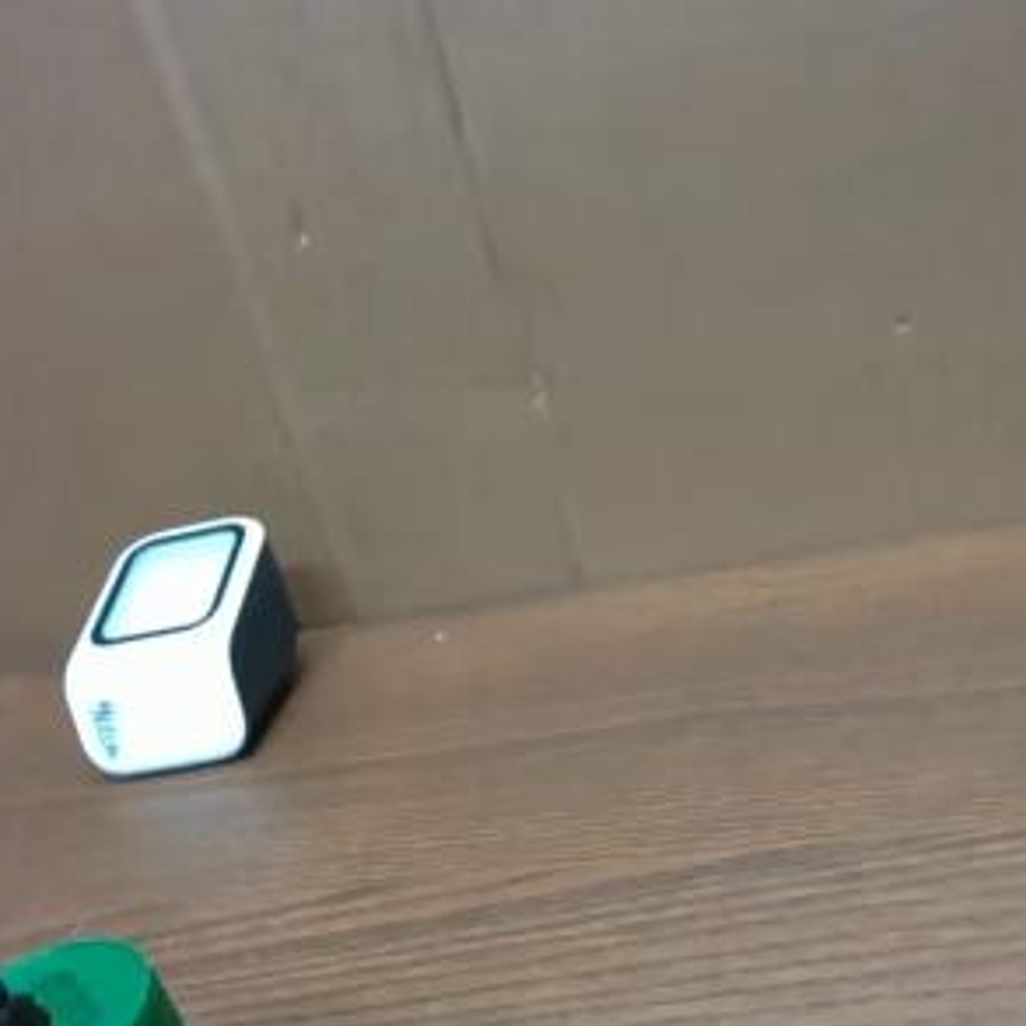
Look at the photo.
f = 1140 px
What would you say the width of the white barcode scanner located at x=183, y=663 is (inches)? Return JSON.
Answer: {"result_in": 4.7}
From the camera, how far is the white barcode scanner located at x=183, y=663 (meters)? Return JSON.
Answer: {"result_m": 0.550}
